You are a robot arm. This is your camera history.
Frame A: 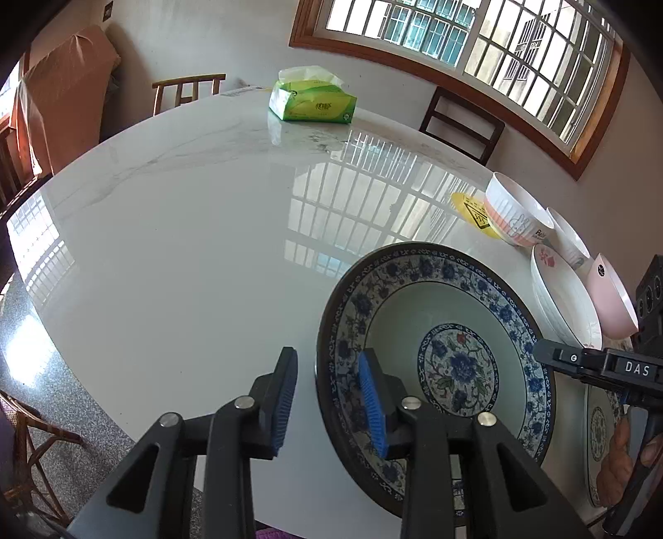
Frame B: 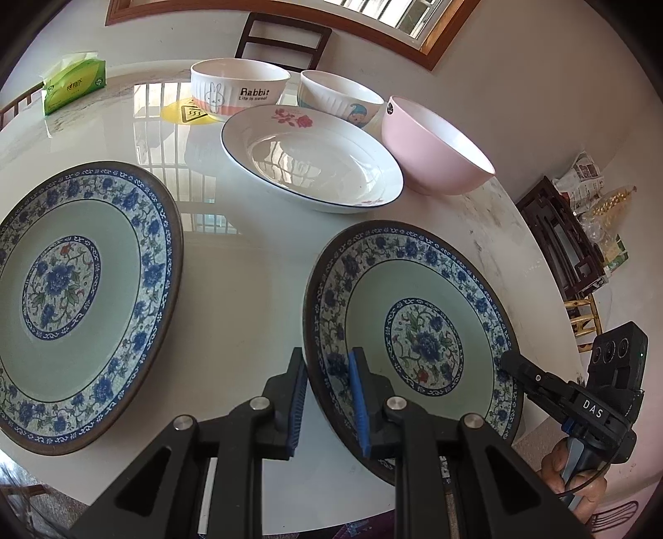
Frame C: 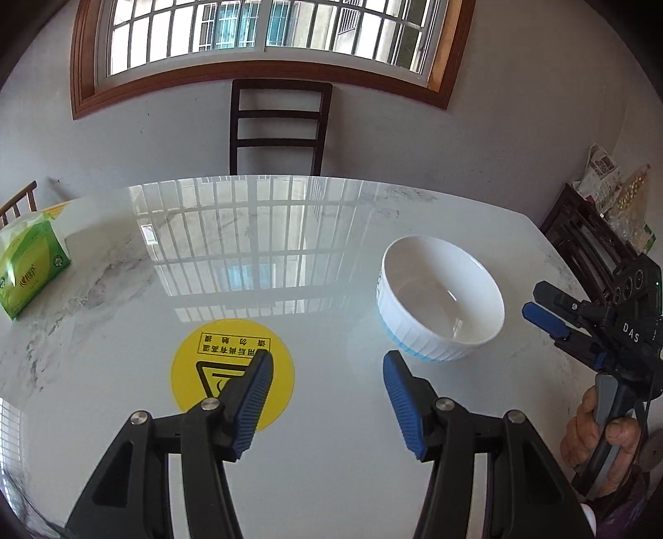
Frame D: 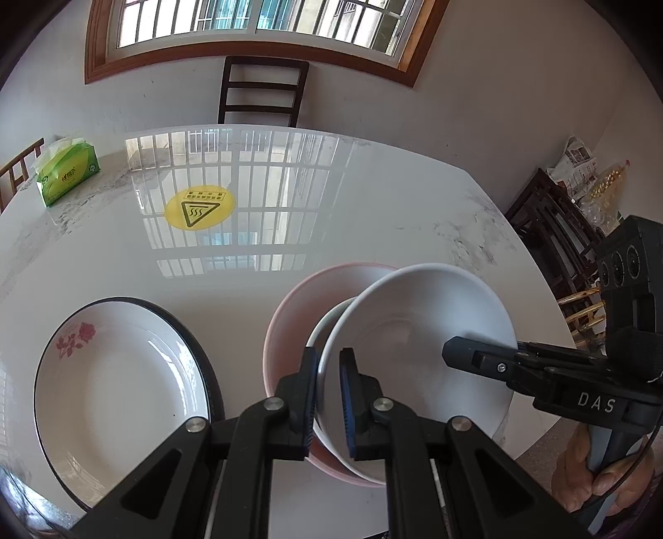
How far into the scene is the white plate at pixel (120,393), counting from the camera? approximately 0.138 m
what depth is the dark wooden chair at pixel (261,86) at approximately 0.762 m
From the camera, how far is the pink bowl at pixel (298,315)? approximately 0.164 m
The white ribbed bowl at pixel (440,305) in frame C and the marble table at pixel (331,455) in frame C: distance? approximately 0.180 m
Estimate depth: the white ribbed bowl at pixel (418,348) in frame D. approximately 0.150 m
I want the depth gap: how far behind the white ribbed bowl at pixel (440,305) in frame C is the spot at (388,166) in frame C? approximately 0.725 m
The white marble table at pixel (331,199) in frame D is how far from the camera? approximately 0.358 m
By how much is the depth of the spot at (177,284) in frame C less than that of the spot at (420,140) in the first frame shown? 0.246 m
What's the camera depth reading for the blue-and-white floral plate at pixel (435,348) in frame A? approximately 0.155 m
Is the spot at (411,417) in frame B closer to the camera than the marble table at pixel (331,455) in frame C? yes
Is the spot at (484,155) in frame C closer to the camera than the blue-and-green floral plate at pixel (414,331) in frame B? no
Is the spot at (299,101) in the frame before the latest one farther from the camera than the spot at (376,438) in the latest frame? yes
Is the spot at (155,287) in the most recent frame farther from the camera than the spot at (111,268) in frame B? yes
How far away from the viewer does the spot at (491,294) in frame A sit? approximately 0.186 m
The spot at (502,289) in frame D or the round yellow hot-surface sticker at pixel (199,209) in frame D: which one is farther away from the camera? the spot at (502,289) in frame D
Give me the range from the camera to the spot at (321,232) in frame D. approximately 0.309 m
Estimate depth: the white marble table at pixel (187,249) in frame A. approximately 0.164 m
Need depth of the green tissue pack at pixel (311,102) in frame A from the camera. approximately 0.336 m
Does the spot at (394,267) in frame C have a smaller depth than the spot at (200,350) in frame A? no
